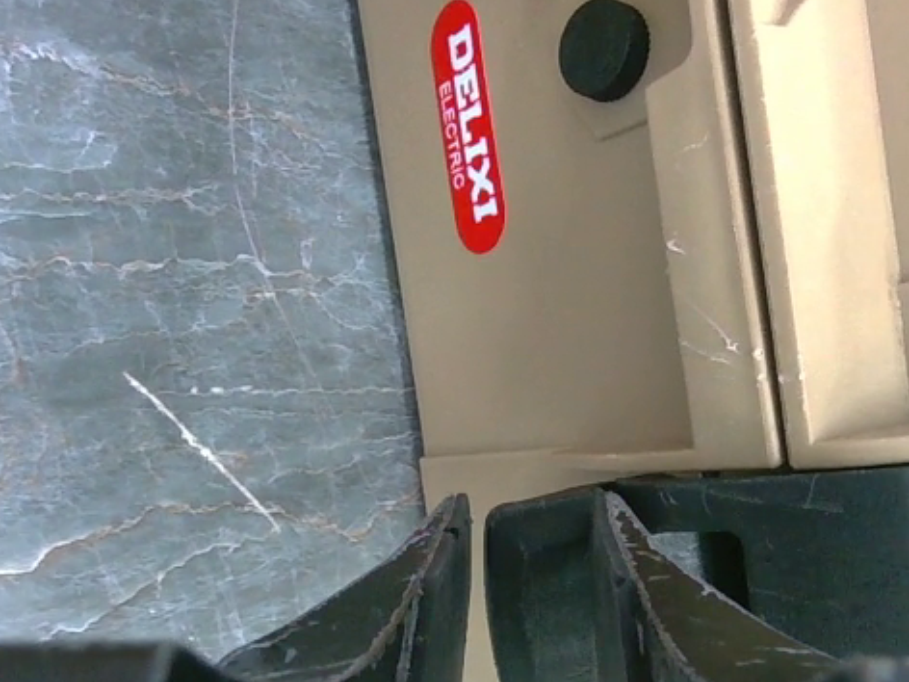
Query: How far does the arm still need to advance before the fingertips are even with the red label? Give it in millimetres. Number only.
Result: 150
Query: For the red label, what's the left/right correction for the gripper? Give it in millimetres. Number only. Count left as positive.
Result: +22
